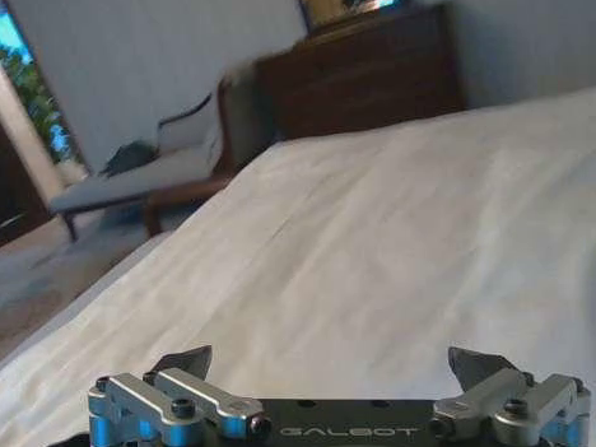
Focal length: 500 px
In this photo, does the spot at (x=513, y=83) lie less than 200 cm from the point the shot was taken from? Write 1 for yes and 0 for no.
0
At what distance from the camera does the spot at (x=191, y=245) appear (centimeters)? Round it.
Maybe 106 cm.
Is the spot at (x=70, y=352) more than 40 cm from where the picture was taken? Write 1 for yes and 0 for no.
1
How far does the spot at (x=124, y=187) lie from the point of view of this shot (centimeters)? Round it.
350 cm from the camera.
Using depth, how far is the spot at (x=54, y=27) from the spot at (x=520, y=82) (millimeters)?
It's about 3421 mm.
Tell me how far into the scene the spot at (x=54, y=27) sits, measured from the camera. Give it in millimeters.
3927 mm, roughly.
